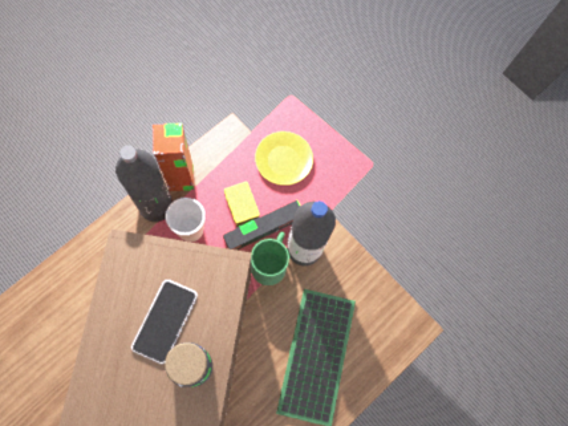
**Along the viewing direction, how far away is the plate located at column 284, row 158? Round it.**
The plate located at column 284, row 158 lies at roughly 1.4 m from the camera.

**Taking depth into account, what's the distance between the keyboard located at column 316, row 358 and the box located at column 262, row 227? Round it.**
Measured point to point, the keyboard located at column 316, row 358 and the box located at column 262, row 227 are 0.3 m apart.

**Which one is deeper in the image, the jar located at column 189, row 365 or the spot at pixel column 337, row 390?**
Between the spot at pixel column 337, row 390 and the jar located at column 189, row 365, the object deeper in the scene is the spot at pixel column 337, row 390.

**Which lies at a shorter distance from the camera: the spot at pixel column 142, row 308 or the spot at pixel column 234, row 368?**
Of the spot at pixel column 142, row 308 and the spot at pixel column 234, row 368, the camera is closer to the spot at pixel column 142, row 308.

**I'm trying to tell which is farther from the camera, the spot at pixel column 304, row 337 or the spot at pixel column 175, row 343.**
Comparing the spot at pixel column 304, row 337 with the spot at pixel column 175, row 343, the object at greater depth is the spot at pixel column 304, row 337.

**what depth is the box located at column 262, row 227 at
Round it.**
The box located at column 262, row 227 sits 1.3 m from the camera.

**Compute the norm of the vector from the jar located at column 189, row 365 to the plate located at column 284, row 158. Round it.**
distance from the jar located at column 189, row 365 to the plate located at column 284, row 158 is roughly 0.7 m

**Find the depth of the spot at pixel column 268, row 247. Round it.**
The spot at pixel column 268, row 247 has a depth from the camera of 1.2 m.

